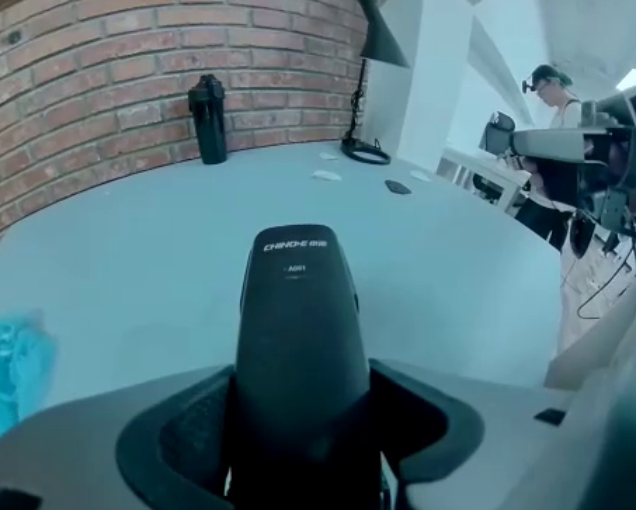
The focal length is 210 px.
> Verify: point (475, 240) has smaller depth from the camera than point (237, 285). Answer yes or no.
No
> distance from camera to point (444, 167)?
Approximately 1416 millimetres
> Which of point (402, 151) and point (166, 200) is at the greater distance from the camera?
Point (402, 151)
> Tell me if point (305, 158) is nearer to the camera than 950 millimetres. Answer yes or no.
Yes
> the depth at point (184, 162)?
Approximately 490 millimetres
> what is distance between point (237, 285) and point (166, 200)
Approximately 268 millimetres
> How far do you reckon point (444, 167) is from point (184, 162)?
Approximately 1651 millimetres
